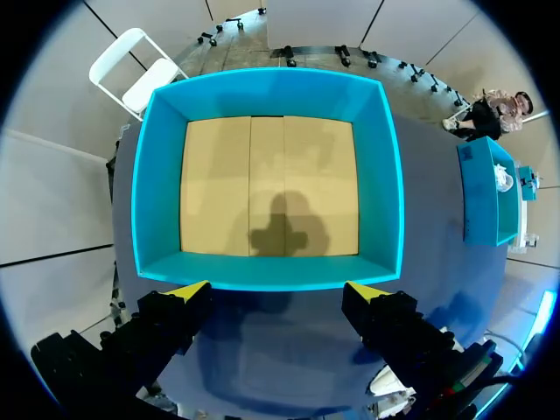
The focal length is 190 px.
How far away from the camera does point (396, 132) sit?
34.6 cm

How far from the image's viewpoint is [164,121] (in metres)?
0.253

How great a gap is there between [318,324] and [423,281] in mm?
297

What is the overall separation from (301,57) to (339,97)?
140.5cm

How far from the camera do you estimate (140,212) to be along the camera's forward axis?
8.48 inches

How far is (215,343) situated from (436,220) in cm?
62.6

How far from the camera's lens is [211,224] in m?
0.338

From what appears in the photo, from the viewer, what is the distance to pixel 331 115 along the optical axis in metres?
0.325

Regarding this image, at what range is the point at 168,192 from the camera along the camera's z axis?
295 mm

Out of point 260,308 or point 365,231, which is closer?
point 365,231

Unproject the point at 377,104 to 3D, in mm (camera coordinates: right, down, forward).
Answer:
(155, -172, 222)

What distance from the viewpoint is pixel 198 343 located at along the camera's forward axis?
342 mm

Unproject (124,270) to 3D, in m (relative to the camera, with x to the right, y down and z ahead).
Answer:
(-0.401, 0.147, 0.341)

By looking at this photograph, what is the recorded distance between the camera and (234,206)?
338 mm

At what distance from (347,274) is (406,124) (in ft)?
1.324

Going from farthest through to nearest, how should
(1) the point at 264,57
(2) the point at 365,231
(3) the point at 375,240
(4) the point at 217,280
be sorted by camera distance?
(1) the point at 264,57
(2) the point at 365,231
(3) the point at 375,240
(4) the point at 217,280

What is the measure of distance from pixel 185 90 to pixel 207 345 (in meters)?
0.534

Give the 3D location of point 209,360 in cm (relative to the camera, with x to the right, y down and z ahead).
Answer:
(-17.8, 37.9, 34.2)

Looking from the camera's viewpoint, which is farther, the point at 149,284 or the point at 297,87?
the point at 149,284

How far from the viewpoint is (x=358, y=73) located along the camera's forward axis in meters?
1.134

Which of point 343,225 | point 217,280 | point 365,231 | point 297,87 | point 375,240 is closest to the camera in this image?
point 217,280

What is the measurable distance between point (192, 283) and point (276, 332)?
245 mm
